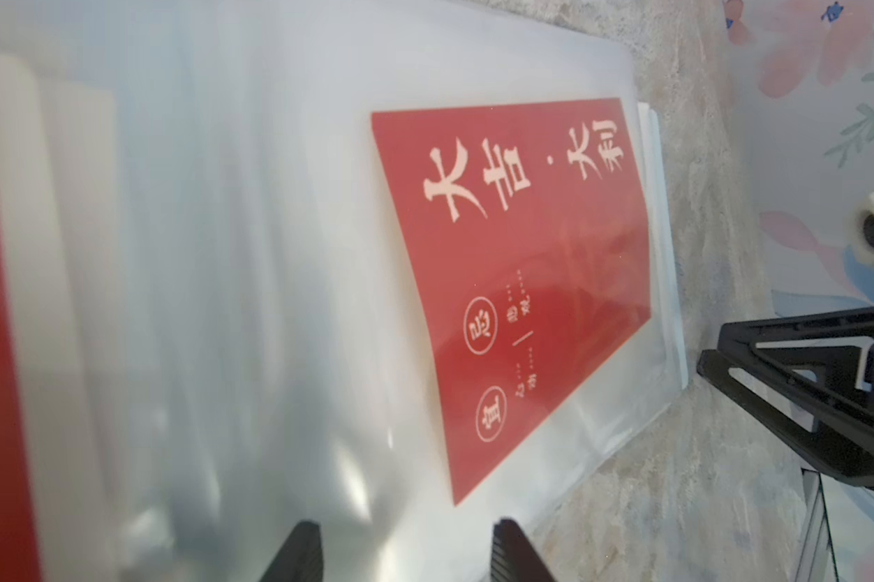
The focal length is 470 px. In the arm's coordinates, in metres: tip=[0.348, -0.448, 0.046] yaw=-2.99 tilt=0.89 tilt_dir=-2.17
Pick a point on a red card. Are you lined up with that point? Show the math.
Red card: at (513, 183)
Where the gripper would land if lowered straight down: (383, 524)
Error right in the picture: about 0.050 m
Error up in the picture: about 0.080 m
Picture right, in the arm's axes = (cos(yaw), sin(yaw)) = (cos(-2.99), sin(-2.99)) = (-0.989, -0.151)
Picture up, in the arm's axes = (-sin(yaw), cos(yaw)) = (0.151, -0.989)
Move = error right * picture right + error up * picture up = 0.050 * (-0.989, -0.151) + 0.080 * (0.151, -0.989) = (-0.037, -0.087) m
New position = tip + move = (0.348, -0.448) + (-0.037, -0.087) = (0.311, -0.535) m
Distance to move = sqrt((-0.037)^2 + (-0.087)^2) = 0.095 m
Lined up (within 0.02 m)? 0.095 >= 0.02, so no
